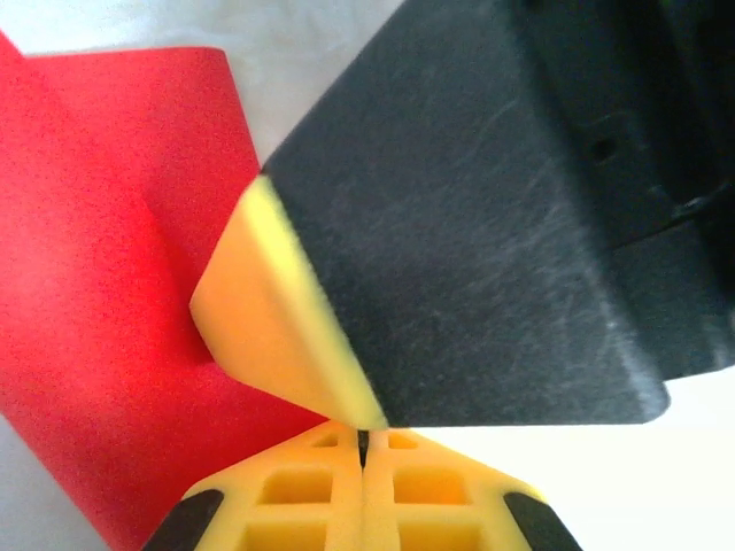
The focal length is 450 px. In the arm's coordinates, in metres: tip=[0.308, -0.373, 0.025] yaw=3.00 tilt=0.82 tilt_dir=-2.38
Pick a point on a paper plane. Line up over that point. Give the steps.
Paper plane: pixel (105, 333)
Going straight down, the gripper lands at: (340, 437)
Error right in the picture ~ -0.049 m
Error up in the picture ~ 0.022 m
Picture right, in the arm's axes = (cos(yaw), sin(yaw)) = (cos(3.00), sin(3.00)) = (-0.990, 0.141)
Picture up, in the arm's axes = (-sin(yaw), cos(yaw)) = (-0.141, -0.990)
Move = error right * picture right + error up * picture up = -0.049 * (-0.990, 0.141) + 0.022 * (-0.141, -0.990) = (0.045, -0.029) m
New position = tip + move = (0.308, -0.373) + (0.045, -0.029) = (0.353, -0.402) m
Distance to move = sqrt(0.045**2 + (-0.029)**2) = 0.054 m
Lined up already (within 0.02 m)? 0.054 >= 0.02, so no
